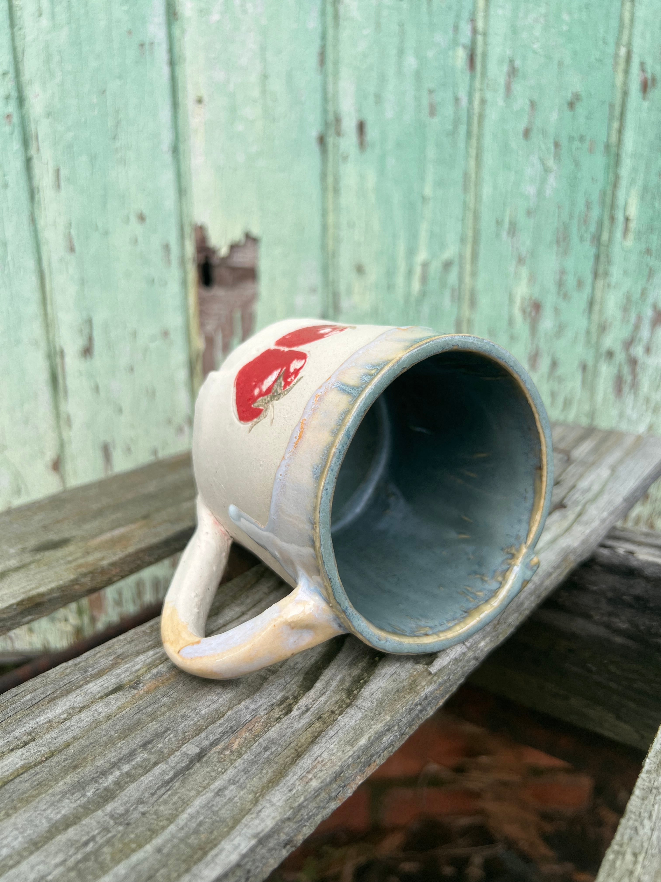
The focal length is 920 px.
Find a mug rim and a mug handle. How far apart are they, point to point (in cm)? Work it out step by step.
Mug rim: at (338, 458), depth ≈ 22.5 cm
Mug handle: at (247, 637), depth ≈ 23.9 cm
Offset across the image ≈ 5.2 cm
Depth offset = 23.9 - 22.5 = 1.4 cm
Straight-line distance = √(offset across the image² + depth offset²) = √(5.2² + 1.4²) = 5.4 cm
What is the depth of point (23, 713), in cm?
24.3
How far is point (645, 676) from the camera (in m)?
0.337
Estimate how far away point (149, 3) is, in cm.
35.1
